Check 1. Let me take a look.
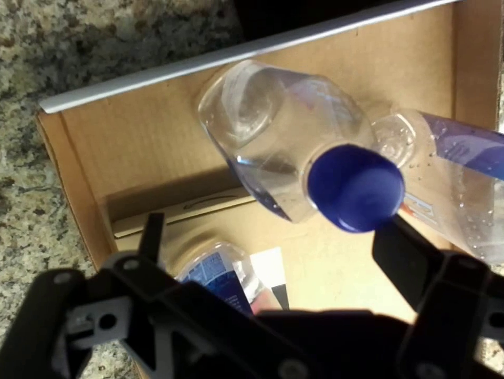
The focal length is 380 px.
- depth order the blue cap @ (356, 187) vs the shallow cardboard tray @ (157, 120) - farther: The shallow cardboard tray.
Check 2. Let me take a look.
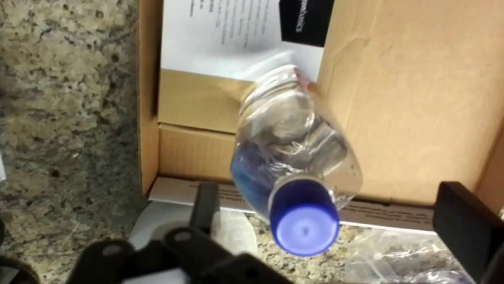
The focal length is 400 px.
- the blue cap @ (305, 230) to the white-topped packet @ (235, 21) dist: 196 mm.
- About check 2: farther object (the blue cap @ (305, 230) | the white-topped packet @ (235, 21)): The white-topped packet.
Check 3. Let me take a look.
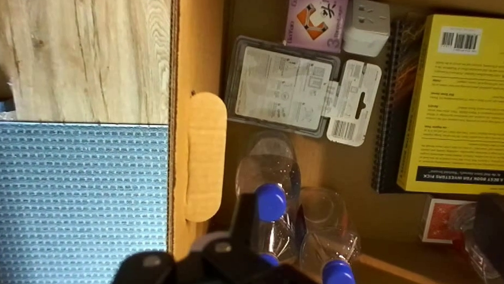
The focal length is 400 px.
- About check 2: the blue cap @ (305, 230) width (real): 29 mm.
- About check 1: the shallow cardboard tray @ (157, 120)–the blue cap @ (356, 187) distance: 190 mm.
